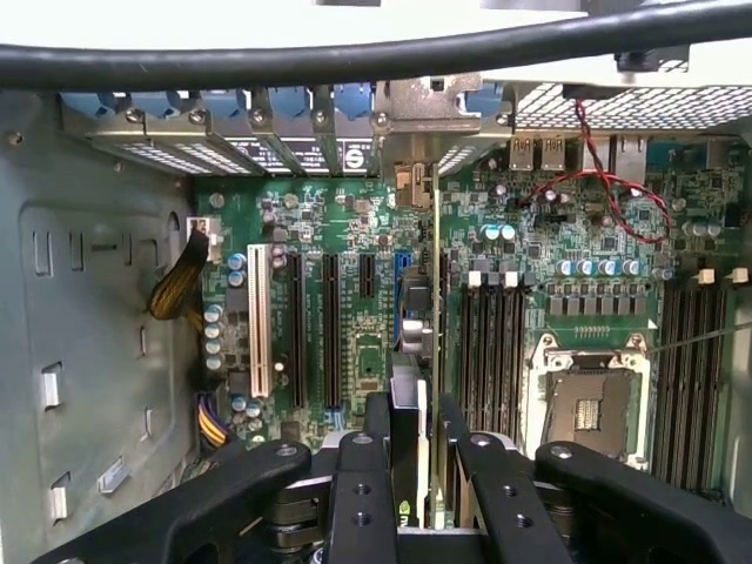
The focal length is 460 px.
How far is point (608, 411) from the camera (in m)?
0.282
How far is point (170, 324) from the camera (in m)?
0.243
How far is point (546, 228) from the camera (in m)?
0.270
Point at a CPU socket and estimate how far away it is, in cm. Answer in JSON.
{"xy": [586, 411], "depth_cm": 28.2}
